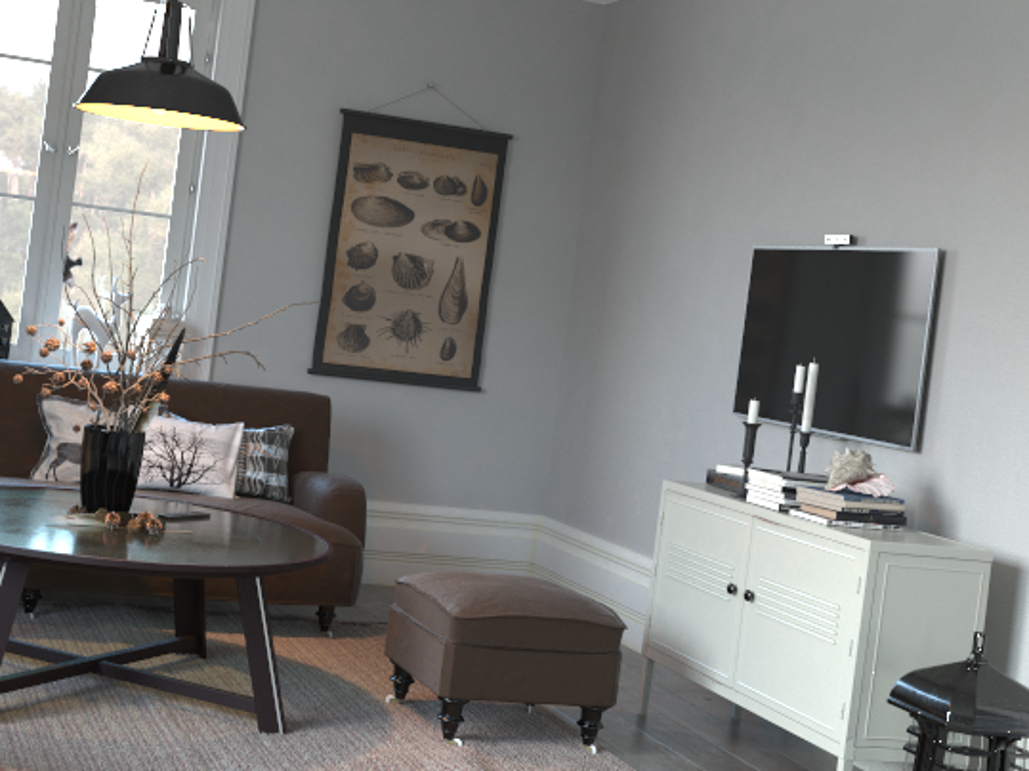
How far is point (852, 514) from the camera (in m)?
4.756
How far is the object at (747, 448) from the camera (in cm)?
517.2
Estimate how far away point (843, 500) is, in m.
4.748
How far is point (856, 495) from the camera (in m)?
4.755
